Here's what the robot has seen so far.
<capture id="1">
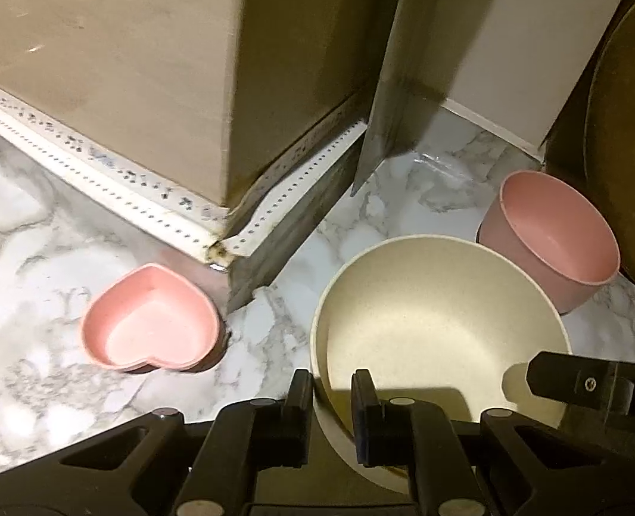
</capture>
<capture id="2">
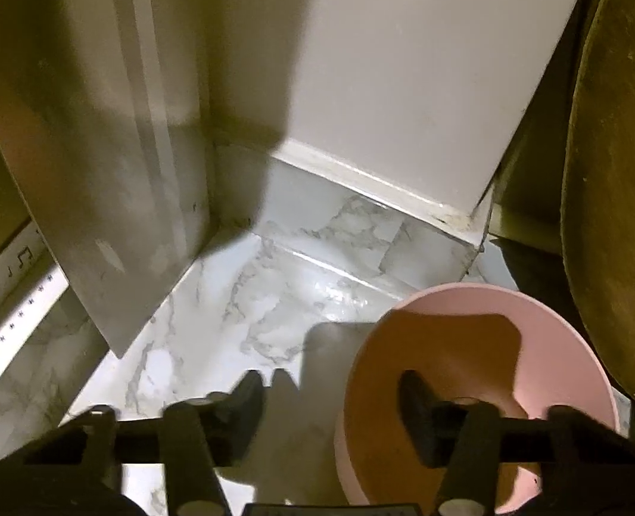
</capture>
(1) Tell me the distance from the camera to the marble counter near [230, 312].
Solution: Approx. 21.5 cm
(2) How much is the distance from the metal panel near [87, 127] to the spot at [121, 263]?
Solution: Approx. 6.3 cm
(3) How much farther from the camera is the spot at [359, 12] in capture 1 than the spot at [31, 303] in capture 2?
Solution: 8.9 cm
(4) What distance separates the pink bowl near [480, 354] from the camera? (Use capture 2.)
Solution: Approx. 18.5 cm
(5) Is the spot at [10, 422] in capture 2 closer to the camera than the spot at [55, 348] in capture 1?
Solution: Yes
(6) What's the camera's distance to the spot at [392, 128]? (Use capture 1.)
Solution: Approx. 37.1 cm
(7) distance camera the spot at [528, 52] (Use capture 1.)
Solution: Approx. 30.3 cm
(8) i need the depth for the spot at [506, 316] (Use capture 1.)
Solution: Approx. 20.2 cm
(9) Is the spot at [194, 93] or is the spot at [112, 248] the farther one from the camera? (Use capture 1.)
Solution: The spot at [112, 248]
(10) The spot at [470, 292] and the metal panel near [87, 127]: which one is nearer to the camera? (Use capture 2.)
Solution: The metal panel near [87, 127]
